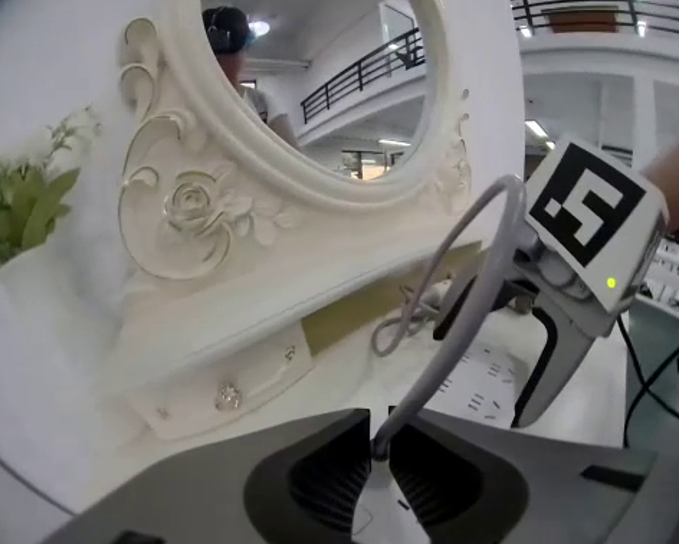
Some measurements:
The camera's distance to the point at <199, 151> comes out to 8 inches.
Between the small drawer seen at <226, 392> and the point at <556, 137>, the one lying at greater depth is the point at <556, 137>.
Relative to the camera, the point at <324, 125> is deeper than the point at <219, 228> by 180 inches.
